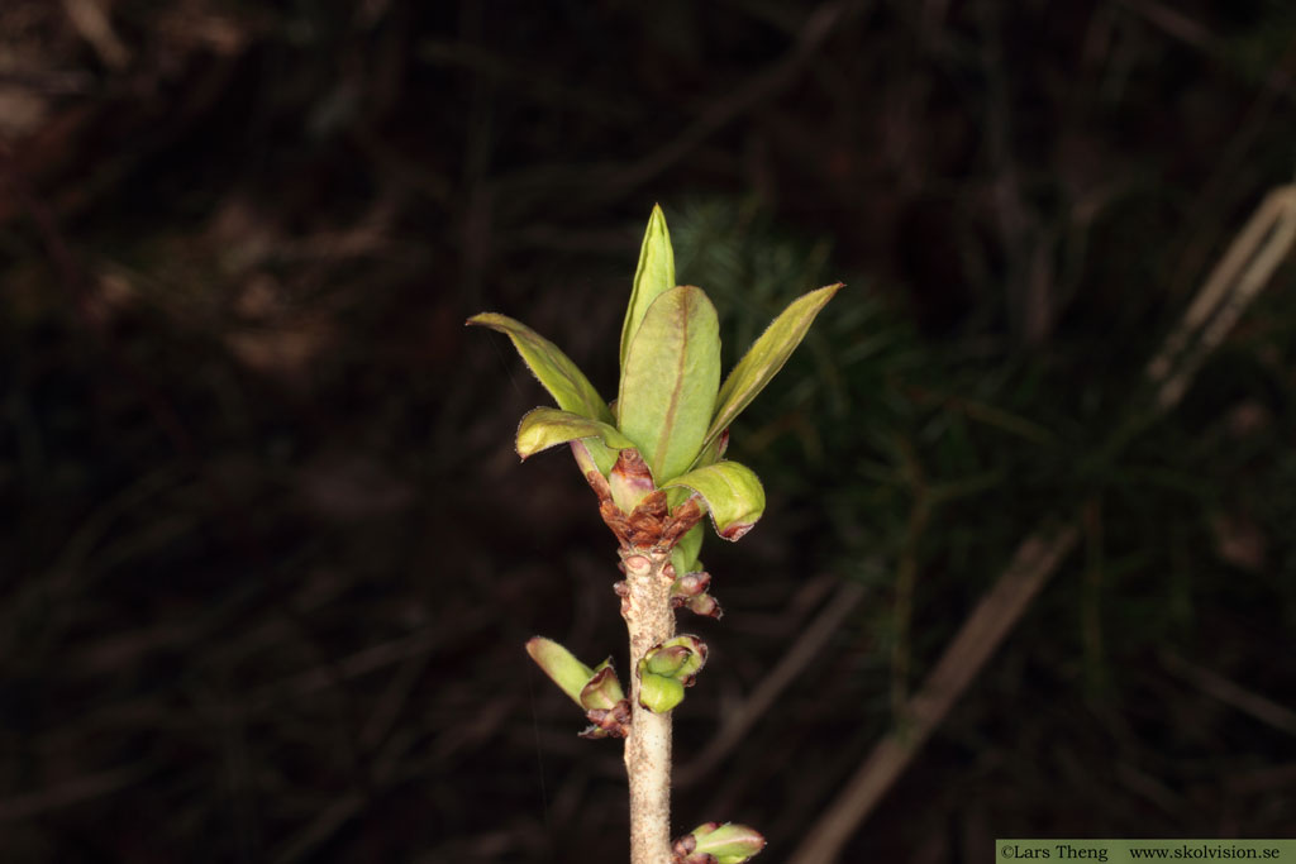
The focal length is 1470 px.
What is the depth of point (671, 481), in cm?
14.0
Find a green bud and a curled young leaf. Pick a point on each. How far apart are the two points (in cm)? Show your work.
Green bud: pixel (668, 671), depth ~ 13.9 cm
Curled young leaf: pixel (671, 381), depth ~ 13.7 cm
Gap across the image ~ 2.7 cm
Depth gap = 13.9 - 13.7 = 0.2 cm
Distance = sqrt(gap across the image**2 + depth gap**2) = sqrt(2.7**2 + 0.2**2) = 2.7 cm
